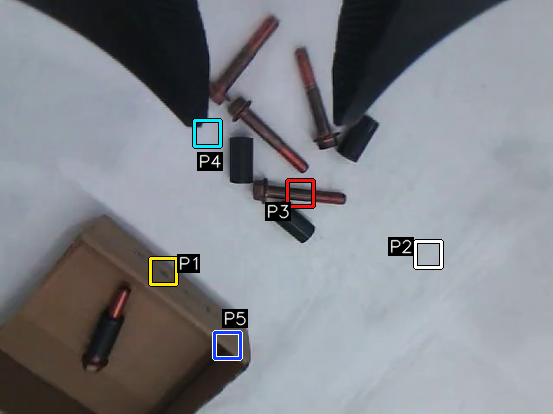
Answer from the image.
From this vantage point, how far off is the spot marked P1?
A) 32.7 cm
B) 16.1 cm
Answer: A
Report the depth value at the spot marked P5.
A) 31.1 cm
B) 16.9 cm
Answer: A
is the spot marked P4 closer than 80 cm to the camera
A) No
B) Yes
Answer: B
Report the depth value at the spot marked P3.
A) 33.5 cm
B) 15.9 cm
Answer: A
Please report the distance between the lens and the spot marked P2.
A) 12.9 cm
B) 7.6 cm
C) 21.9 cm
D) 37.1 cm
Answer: D
